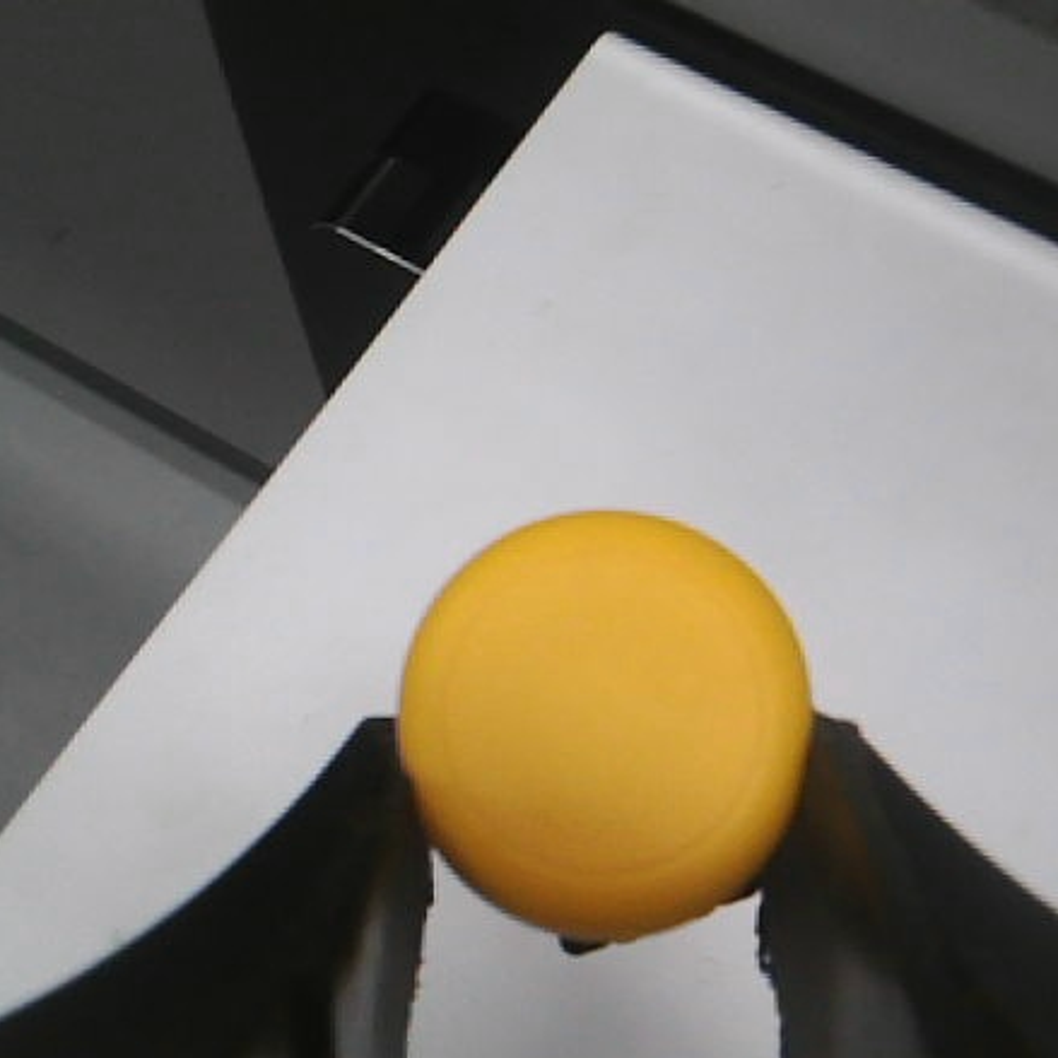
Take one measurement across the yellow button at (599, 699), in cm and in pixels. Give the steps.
Physical size: about 4.2 cm
Endpoints: (536, 523), (680, 922)
Size in the image = sqrt((680 - 536)^2 + (922 - 523)^2) = 424 px
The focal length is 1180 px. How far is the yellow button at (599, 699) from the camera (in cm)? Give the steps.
Distance = focal length * physical size / size in the image = 1180 * 4.2 / 424 = 11.7 cm
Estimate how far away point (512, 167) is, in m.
0.336
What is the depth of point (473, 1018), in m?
0.245
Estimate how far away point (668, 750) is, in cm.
10.8
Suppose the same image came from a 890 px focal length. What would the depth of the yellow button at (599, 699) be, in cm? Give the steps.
Distance = focal length * physical size / size in the image = 890 * 4.2 / 424 = 8.8 cm
